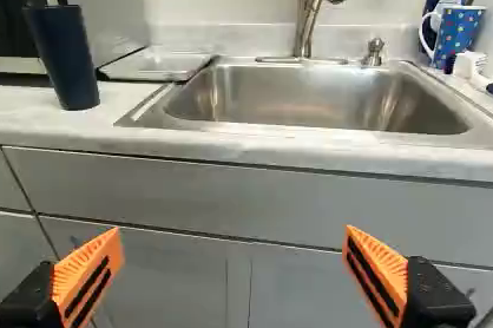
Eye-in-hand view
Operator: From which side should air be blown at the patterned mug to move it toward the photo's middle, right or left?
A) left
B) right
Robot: B)
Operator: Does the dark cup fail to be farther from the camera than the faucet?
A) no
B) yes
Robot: B)
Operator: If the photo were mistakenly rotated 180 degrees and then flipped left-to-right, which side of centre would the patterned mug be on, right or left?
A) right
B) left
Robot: A)
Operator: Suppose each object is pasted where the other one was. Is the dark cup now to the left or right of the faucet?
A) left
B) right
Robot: B)
